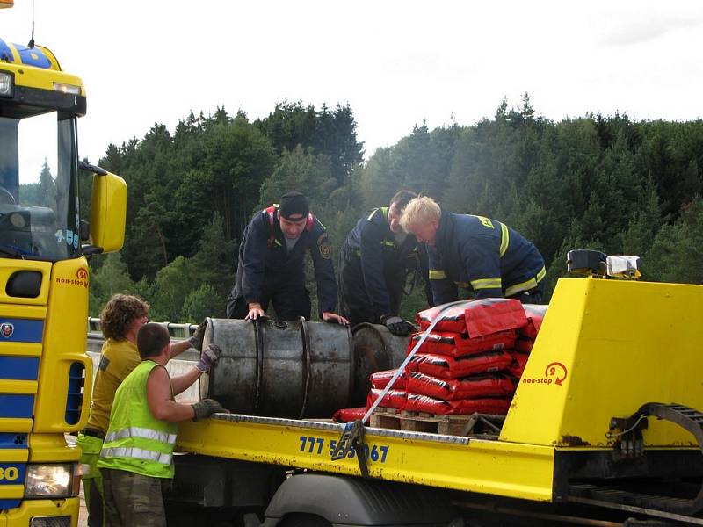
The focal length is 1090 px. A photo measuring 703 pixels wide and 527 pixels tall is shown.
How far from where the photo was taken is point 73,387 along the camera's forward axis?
613cm

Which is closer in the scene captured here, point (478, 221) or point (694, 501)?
point (694, 501)

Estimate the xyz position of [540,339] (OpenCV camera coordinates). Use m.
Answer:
(0.79, 0.32, 4.59)

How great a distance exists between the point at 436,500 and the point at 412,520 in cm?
15

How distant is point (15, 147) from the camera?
246 inches

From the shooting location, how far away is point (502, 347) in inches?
205

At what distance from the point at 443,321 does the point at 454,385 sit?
337mm

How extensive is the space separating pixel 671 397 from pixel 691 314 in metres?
0.38

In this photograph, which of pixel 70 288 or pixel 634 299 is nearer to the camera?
pixel 634 299

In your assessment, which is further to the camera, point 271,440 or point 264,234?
point 264,234

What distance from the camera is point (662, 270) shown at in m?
69.1

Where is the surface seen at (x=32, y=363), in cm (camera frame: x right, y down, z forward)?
(-173, 54, 594)

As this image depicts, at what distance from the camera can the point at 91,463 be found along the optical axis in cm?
686

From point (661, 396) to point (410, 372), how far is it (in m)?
1.30

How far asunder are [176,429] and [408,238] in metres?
2.81

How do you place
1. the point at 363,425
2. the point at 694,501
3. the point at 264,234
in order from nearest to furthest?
1. the point at 694,501
2. the point at 363,425
3. the point at 264,234

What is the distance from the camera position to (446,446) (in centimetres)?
465

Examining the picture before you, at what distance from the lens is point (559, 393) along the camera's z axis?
173 inches

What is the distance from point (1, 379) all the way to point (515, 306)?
9.02 ft

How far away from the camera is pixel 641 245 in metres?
70.8

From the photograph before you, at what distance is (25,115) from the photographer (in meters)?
6.27

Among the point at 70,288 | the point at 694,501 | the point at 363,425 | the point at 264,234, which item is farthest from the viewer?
the point at 264,234

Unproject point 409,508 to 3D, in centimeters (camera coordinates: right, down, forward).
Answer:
(27, 114, 509)
